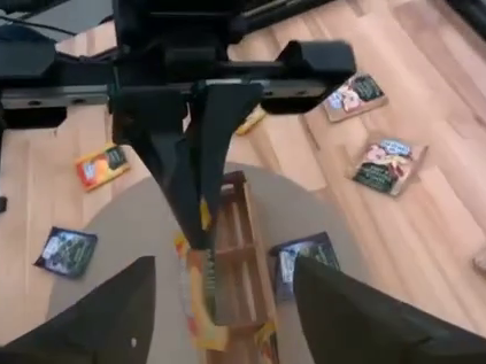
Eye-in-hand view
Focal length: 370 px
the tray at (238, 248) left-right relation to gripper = Right
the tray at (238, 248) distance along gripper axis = 24.9 cm
